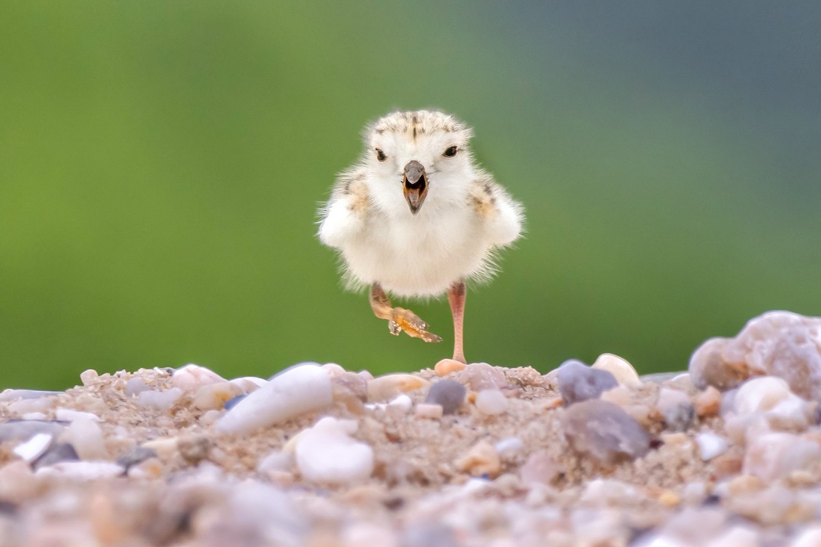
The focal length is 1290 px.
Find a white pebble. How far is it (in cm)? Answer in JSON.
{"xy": [280, 400], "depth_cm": 27.9}
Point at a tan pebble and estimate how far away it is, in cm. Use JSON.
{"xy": [393, 385], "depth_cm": 30.7}
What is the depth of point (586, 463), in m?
0.258
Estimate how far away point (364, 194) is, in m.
0.391
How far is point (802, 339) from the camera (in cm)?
27.4
